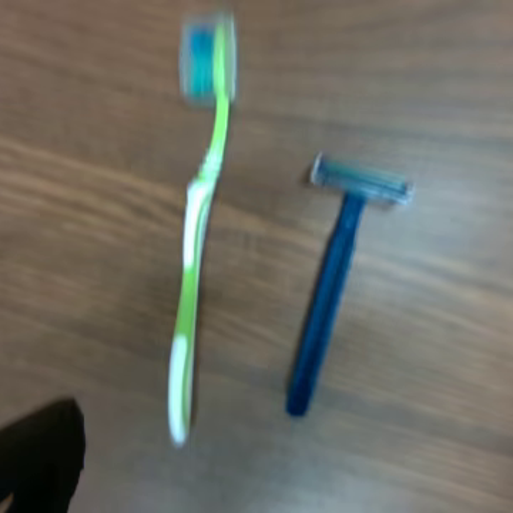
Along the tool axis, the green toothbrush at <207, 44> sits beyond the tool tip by 0.151 m.
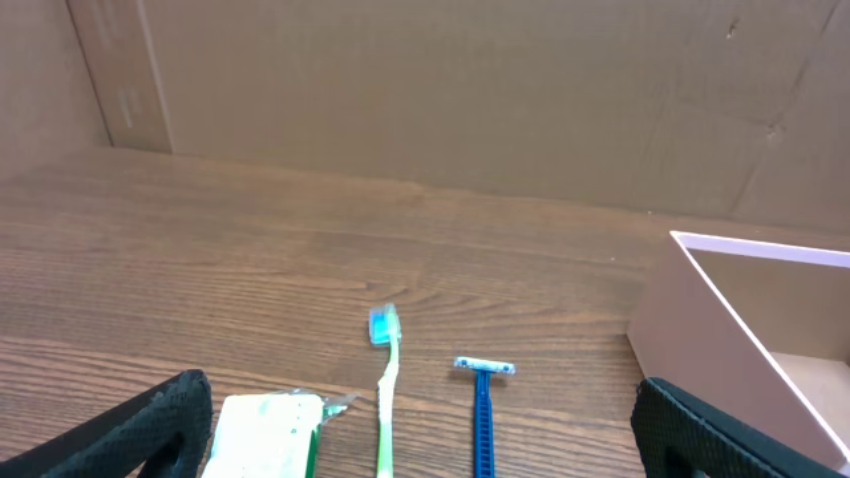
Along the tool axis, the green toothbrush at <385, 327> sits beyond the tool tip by 0.206 m.
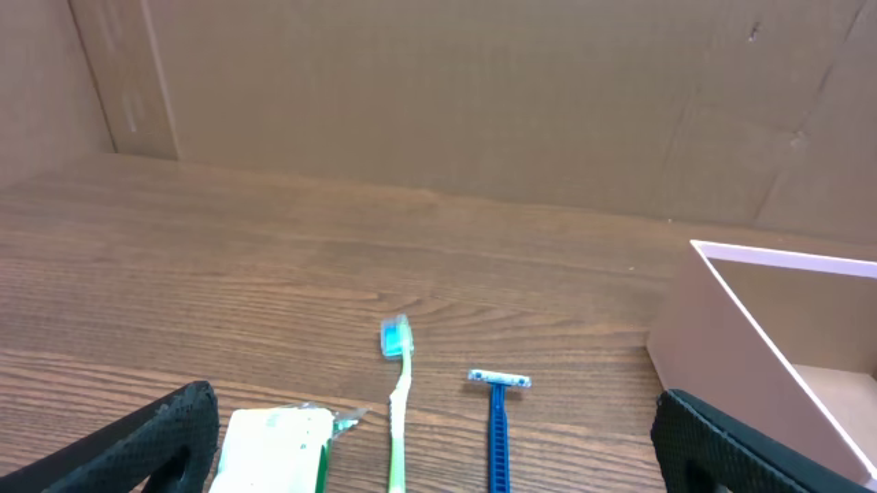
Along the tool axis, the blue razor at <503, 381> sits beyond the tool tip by 0.168 m.
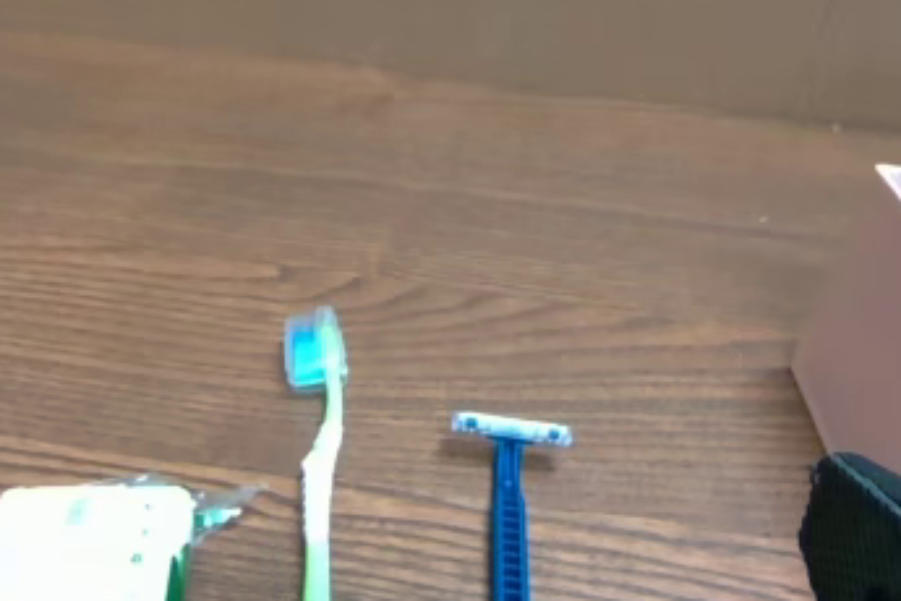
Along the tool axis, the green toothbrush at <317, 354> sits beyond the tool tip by 0.206 m.
